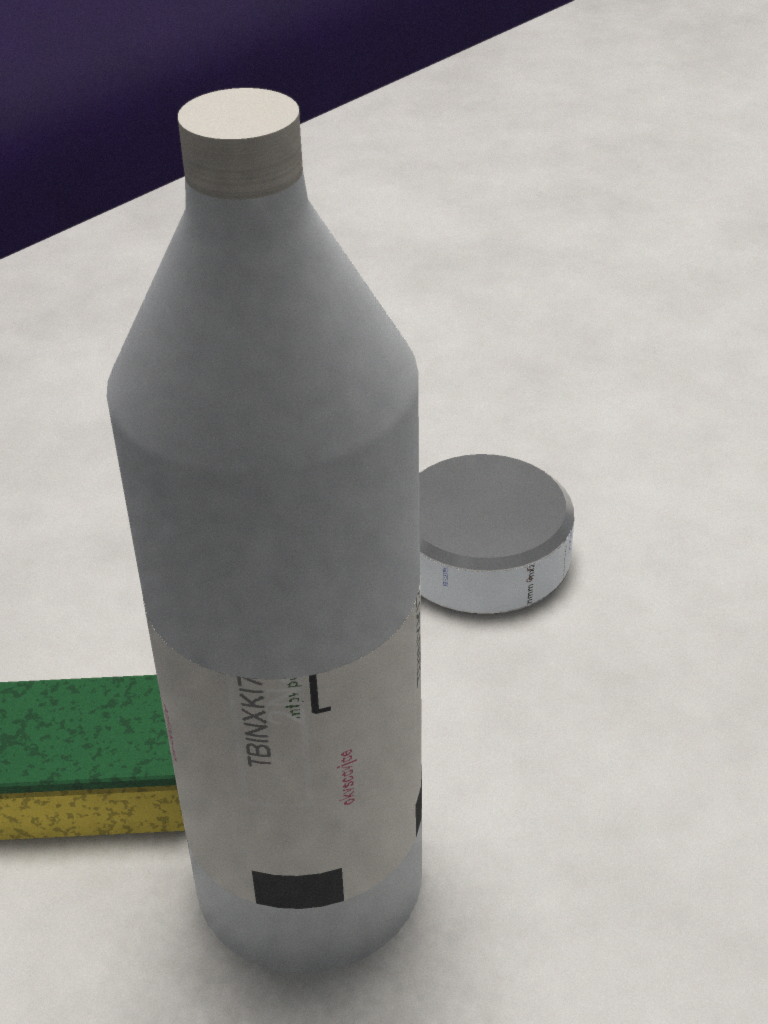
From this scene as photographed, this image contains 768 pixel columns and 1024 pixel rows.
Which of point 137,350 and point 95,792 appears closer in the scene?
point 137,350

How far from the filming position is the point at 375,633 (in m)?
0.417

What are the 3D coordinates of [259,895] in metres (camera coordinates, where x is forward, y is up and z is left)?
(0.484, -0.133, 0.043)

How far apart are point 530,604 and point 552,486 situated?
5.9 centimetres

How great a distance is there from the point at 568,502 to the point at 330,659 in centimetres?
27.5

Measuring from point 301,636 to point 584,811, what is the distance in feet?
0.693

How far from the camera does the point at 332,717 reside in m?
0.428

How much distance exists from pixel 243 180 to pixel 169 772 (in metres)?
0.273

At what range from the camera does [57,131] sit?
3.336ft

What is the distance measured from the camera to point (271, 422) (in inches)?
14.20

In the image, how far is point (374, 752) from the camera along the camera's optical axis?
1.474 ft

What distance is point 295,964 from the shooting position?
20.02 inches

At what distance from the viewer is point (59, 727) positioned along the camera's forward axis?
559mm

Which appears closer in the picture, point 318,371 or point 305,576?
point 318,371

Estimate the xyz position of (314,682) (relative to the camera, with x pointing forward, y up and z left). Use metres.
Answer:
(0.416, -0.051, 0.021)

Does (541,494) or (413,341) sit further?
(413,341)

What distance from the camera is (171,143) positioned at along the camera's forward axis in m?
1.101

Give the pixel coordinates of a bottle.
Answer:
[278,550]
